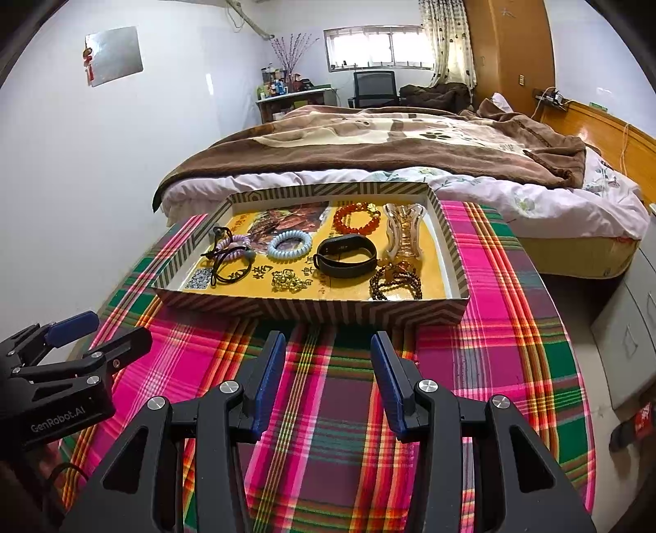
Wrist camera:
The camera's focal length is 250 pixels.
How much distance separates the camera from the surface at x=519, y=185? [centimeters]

51.2 centimeters

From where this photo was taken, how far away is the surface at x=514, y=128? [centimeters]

99.6 centimeters

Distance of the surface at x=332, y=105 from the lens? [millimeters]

2197 millimeters

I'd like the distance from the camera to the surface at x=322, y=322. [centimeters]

22.2 centimeters

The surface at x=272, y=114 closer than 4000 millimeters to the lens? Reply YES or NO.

YES

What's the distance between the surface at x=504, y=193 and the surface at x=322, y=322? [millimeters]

579 millimeters

